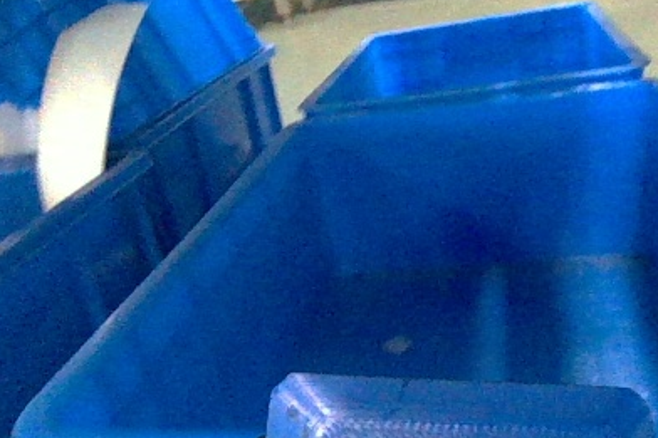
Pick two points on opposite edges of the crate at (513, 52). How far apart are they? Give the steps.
True size ≈ 33.9 cm
Edges: (329, 76), (629, 38)
Size in the image = √((629 - 329)² + (76 - 38)²) = 302 px
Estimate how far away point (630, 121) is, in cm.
56.5
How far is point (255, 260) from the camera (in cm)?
48.4
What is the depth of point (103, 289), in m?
0.570
